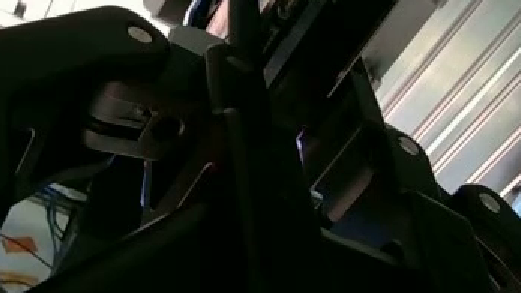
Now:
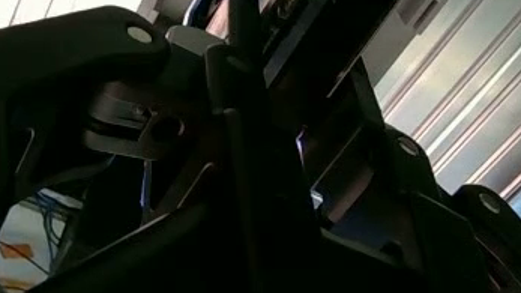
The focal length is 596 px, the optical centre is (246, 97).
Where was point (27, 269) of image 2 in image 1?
[31, 264]
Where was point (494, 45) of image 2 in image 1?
[515, 21]
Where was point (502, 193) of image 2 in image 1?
[520, 175]
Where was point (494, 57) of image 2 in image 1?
[515, 34]
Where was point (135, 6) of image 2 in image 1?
out of view
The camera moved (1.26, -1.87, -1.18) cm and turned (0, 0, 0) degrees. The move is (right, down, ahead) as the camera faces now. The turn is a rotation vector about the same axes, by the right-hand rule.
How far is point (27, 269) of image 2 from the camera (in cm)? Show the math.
Match in image 1: (31, 264)
Lens distortion: small
Corrected for the turn = (31, 264) rotated by (0, 0, 0) degrees = (31, 264)
Shift in y = 264 - 269 = -5 px, too small to triangulate
Depth by eye ≈ 162.1 cm
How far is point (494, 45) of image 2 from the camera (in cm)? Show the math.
Match in image 1: (515, 21)
Lens distortion: small
Corrected for the turn = (515, 21) rotated by (0, 0, 0) degrees = (515, 21)
Shift in y = 21 - 45 = -24 px
Pixels from centre = 21 - 97 = -76 px
Depth = (focal length × move down - pixels from centre × move ahead) / shift = (596 × (-1.87) - (-76) × (-1.18)) / (-24) = (-1114.52 - 89.68) / (-24) = -1204.2 / (-24) = 50.2 cm
